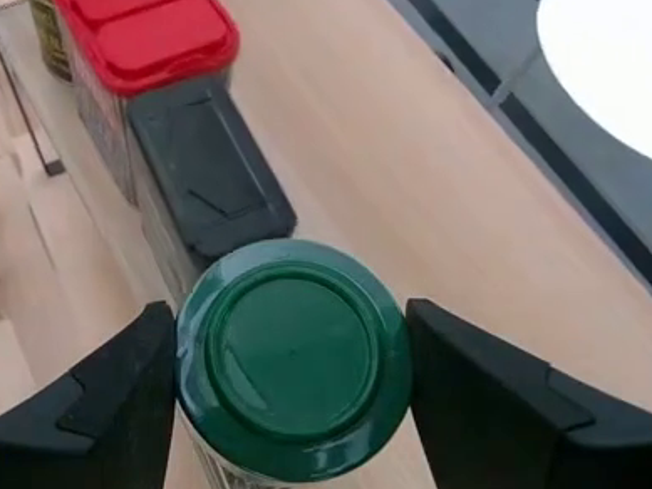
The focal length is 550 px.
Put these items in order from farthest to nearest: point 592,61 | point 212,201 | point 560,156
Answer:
point 560,156 → point 592,61 → point 212,201

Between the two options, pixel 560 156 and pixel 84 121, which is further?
pixel 560 156

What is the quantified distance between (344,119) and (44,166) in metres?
0.239

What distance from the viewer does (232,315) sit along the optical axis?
99 mm

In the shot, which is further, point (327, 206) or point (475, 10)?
point (475, 10)

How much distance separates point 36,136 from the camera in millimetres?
385

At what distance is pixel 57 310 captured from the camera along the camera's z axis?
0.340m

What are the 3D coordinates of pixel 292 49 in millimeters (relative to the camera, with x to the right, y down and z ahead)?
(-18, -101, 282)

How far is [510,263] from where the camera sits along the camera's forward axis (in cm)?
25.9

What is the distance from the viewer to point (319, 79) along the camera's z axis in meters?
0.278

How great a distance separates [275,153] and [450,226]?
3.40 inches

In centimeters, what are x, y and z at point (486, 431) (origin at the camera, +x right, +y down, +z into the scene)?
(2.2, 2.5, 7.9)

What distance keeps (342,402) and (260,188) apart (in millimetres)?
71

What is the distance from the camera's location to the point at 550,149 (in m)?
1.677

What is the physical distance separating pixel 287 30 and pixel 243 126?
0.153 meters

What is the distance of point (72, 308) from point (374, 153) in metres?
0.222

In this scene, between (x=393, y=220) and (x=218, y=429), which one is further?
(x=393, y=220)

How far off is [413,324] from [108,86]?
0.382 feet

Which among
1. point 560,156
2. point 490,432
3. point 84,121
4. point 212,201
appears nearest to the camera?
point 490,432

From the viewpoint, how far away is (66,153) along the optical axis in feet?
0.744

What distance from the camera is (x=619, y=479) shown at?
57mm

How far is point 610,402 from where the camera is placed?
7.2 cm

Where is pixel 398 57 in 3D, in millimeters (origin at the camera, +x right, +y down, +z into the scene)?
(37, -99, 295)
